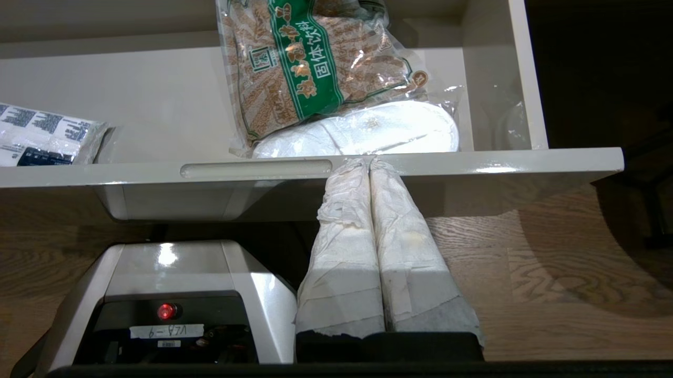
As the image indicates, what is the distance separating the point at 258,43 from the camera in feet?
1.427

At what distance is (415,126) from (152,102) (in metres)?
0.383

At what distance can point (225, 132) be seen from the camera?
19.07 inches

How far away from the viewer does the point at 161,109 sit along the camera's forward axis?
49.4 cm

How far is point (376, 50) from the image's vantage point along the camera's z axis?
459 mm

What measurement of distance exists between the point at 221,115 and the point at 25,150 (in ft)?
0.886

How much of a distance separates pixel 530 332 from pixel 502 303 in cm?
12.1

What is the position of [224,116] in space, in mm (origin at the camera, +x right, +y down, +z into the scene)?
(-166, -106, 488)

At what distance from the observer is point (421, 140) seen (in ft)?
1.479

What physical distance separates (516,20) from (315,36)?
239mm

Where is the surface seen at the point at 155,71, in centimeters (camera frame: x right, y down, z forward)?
(-27.7, -17.9, 50.6)

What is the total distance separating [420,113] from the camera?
0.455 meters

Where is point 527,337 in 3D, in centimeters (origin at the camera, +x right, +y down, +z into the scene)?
(58.4, 46.1, 104.2)

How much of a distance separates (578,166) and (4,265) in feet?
4.150

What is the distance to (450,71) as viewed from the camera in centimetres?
52.4

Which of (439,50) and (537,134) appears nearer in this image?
(537,134)

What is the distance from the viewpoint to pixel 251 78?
1.452 ft

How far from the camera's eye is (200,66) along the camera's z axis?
50.5 centimetres

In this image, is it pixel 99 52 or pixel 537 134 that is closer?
pixel 537 134

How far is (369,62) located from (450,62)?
14.9cm
